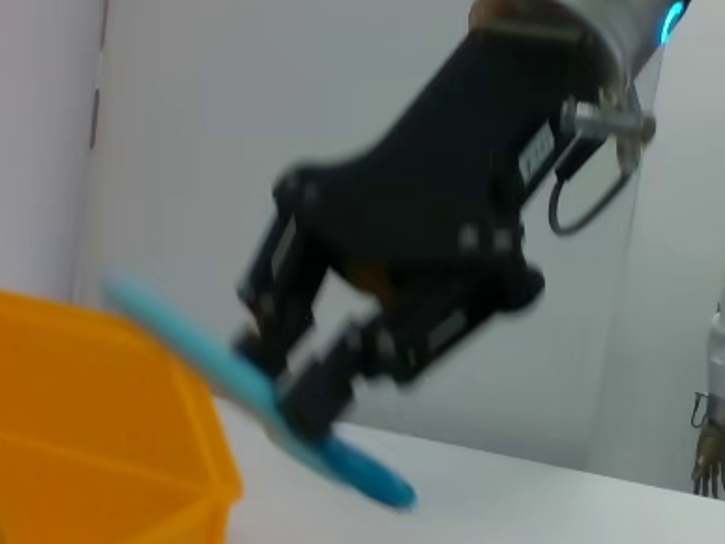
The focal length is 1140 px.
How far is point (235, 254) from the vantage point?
2.775 ft

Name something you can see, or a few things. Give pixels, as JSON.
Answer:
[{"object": "scissors", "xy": [265, 400]}]

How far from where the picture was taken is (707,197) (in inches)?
96.00

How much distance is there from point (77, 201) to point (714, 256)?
186.0 cm

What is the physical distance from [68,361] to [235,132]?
1.213 ft

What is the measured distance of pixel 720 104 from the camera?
94.87 inches

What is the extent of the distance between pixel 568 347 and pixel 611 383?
180.8 centimetres

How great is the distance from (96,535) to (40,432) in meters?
0.051

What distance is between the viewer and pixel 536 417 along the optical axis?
0.805 meters

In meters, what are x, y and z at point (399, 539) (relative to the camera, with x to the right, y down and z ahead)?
(0.020, 0.143, 0.610)

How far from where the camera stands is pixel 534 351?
801 mm

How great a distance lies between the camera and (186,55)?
83.6 cm

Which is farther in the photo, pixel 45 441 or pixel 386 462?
pixel 386 462

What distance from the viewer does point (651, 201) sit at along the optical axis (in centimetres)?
247.5

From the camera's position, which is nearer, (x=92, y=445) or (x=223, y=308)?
(x=92, y=445)

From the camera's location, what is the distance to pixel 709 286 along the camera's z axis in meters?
2.456

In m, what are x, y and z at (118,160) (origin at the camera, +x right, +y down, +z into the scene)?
(-0.180, -0.083, 0.859)

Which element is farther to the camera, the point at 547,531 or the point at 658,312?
the point at 658,312
